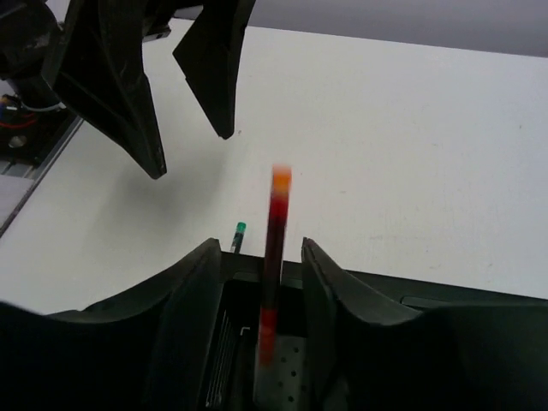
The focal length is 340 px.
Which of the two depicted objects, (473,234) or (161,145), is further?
(473,234)

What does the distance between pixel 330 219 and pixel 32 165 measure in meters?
0.359

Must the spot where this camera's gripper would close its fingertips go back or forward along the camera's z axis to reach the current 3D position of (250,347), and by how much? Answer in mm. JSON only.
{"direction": "forward", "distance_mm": 110}

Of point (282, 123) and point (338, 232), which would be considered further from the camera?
point (282, 123)

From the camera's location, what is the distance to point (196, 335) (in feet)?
0.318

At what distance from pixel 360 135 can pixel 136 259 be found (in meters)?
0.300

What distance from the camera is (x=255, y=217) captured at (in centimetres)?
36.0

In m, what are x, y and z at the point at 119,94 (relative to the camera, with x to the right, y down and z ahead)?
(-0.089, -0.066, 0.191)

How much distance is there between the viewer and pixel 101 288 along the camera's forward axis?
0.317 meters

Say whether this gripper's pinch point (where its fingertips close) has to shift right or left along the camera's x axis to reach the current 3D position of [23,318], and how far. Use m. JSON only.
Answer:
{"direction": "left", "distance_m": 0.020}

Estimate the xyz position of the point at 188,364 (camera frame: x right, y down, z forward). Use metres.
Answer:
(-0.023, 0.041, 0.089)

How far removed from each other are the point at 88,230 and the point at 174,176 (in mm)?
107

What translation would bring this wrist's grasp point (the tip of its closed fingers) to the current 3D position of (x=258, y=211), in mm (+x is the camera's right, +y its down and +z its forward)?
(-11, -15, 215)

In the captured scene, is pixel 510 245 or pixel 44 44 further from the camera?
pixel 44 44

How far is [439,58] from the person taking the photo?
519 mm

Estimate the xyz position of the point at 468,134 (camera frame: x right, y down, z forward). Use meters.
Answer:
(0.251, -0.099, 0.429)

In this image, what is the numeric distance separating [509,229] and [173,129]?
1.337 feet

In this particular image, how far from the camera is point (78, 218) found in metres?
0.359

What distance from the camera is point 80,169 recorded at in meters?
0.397

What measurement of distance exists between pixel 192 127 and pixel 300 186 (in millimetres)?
167

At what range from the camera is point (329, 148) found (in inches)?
16.32

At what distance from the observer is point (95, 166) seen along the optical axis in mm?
398

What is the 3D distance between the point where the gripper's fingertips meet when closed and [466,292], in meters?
0.121

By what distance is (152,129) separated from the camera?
0.200 meters

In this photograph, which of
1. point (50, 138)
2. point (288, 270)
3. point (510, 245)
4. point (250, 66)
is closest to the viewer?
point (288, 270)

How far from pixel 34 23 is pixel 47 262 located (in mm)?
252

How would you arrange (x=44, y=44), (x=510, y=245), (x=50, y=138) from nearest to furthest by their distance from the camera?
(x=510, y=245) < (x=44, y=44) < (x=50, y=138)
